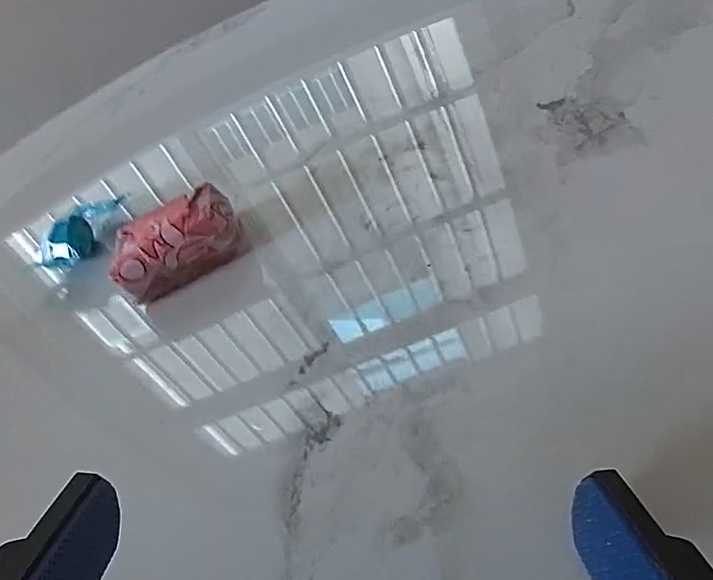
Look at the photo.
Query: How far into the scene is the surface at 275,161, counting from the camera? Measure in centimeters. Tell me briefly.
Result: Approximately 26.9 centimeters.
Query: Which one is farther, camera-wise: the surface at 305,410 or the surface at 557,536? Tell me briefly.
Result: The surface at 305,410 is further away.
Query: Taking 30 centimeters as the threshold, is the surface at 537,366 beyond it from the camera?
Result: No
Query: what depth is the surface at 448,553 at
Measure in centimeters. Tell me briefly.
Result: Depth: 11.8 centimeters.
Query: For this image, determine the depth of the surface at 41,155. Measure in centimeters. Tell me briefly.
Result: The surface at 41,155 sits about 47.1 centimeters away.
